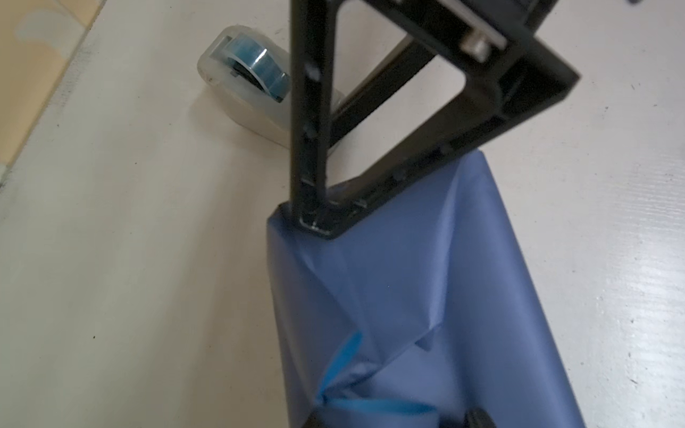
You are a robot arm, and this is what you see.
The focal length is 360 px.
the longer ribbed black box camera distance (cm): no longer ribbed black box visible
